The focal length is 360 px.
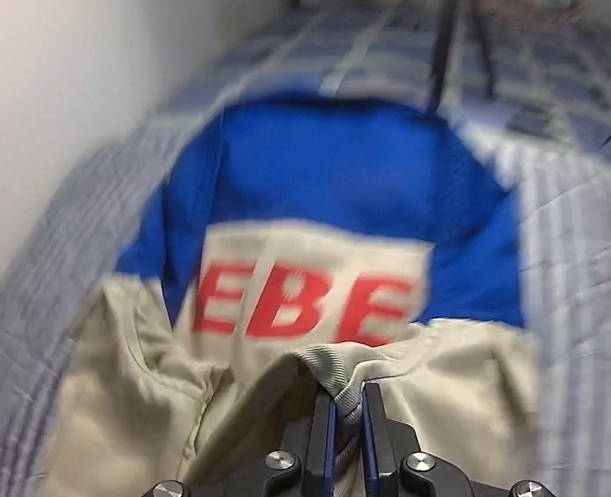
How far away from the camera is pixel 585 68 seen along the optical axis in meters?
0.48

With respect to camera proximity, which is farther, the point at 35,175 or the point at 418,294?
the point at 35,175

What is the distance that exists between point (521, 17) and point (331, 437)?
962mm

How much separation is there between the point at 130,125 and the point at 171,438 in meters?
0.50

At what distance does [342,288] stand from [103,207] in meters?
0.29

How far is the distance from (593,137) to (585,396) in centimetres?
35.2

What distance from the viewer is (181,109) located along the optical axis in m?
0.49

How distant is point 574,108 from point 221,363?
0.55 m

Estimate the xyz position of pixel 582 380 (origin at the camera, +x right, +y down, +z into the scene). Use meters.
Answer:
(0.184, 0.084, 0.175)

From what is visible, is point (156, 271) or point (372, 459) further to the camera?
point (156, 271)

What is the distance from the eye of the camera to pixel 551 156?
12.08 inches

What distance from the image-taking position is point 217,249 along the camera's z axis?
10.91 inches

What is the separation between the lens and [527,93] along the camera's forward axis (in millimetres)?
414

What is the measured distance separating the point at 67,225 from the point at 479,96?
1.767 ft

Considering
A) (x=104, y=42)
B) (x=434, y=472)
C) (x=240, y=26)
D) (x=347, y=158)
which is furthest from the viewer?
(x=240, y=26)

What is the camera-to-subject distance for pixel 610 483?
125 mm

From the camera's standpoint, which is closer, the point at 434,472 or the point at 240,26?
the point at 434,472

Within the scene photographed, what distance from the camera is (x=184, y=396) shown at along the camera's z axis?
187 mm

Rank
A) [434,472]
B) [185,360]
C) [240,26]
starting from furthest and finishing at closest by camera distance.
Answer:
[240,26], [185,360], [434,472]

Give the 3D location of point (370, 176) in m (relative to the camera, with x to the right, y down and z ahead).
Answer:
(0.054, -0.061, 0.297)

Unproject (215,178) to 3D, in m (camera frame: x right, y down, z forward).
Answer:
(-0.081, -0.063, 0.312)

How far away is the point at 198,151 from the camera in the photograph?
1.084ft

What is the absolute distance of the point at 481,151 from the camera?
0.32 m
